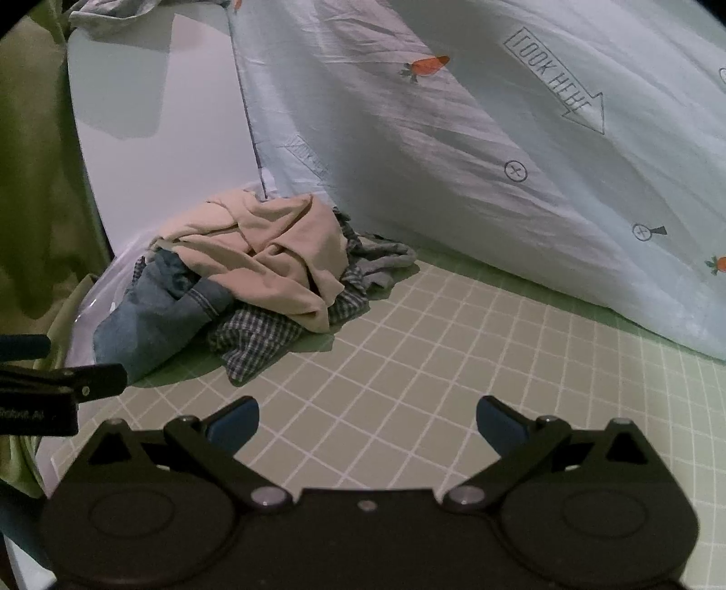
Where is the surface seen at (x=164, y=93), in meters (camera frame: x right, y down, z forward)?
(-0.426, -0.462, 0.484)

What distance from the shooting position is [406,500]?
0.180 feet

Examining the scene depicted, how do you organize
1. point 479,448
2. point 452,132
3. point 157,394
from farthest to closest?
1. point 452,132
2. point 157,394
3. point 479,448

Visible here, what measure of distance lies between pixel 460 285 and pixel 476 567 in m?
0.467

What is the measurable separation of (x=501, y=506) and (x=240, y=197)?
481 millimetres

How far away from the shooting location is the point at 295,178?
2.155 ft

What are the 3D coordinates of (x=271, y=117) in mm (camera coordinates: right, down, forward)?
(-207, -418, 597)

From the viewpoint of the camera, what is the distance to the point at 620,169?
11.25 inches

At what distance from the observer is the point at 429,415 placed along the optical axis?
307mm

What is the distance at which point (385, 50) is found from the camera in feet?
1.170

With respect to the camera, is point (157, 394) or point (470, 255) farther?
point (470, 255)

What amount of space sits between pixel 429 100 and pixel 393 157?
10.6cm

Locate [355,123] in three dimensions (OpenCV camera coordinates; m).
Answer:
(-0.023, -0.297, 0.456)

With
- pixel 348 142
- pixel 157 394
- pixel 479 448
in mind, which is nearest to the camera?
pixel 479 448

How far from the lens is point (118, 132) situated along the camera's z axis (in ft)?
1.438

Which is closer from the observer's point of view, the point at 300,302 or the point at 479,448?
the point at 479,448

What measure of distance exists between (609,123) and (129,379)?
0.636 meters

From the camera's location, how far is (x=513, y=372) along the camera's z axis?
1.120 feet

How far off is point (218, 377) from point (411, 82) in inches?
17.46

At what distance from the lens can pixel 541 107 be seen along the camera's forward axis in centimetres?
30.2

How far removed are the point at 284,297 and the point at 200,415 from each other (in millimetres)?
156

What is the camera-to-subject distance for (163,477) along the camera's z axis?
54mm

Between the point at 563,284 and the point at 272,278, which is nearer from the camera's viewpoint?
the point at 272,278
